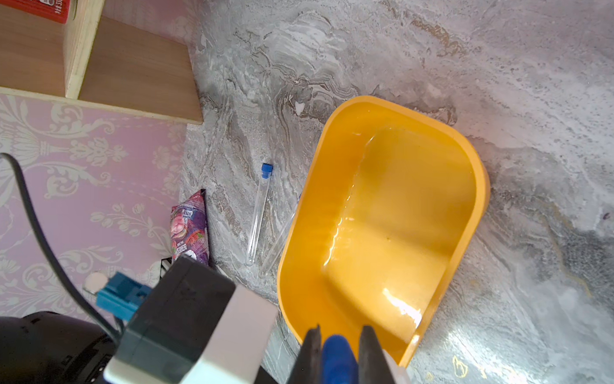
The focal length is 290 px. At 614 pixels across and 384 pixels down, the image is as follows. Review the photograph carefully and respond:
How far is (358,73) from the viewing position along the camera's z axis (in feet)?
1.119

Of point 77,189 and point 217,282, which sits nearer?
point 217,282

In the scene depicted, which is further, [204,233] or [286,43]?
[204,233]

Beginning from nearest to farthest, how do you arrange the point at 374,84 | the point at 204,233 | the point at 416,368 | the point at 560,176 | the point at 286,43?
1. the point at 560,176
2. the point at 416,368
3. the point at 374,84
4. the point at 286,43
5. the point at 204,233

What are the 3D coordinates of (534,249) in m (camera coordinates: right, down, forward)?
(0.180, 0.043, 0.216)

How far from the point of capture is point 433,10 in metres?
0.272

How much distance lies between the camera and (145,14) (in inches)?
25.31

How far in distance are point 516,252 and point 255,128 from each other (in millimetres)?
400

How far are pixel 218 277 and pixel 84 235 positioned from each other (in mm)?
708

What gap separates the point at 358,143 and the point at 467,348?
0.209 meters

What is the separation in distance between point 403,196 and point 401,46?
14.9 centimetres

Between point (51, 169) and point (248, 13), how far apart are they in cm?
47.1

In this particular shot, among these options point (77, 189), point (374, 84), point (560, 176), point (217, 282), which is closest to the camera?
point (217, 282)

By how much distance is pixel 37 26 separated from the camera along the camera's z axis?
49.9 cm

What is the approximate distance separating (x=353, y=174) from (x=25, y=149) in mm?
616

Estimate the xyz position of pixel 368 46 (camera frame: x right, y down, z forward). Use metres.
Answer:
(0.072, -0.159, 0.330)

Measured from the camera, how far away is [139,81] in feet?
1.895

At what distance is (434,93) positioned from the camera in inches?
10.72

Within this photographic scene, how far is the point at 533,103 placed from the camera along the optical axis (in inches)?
8.40

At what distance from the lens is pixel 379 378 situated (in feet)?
0.240

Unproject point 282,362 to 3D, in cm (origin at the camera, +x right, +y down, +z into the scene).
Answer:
(-3.2, 23.0, 44.2)

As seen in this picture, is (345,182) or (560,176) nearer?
(560,176)

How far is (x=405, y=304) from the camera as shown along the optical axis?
29.4 cm
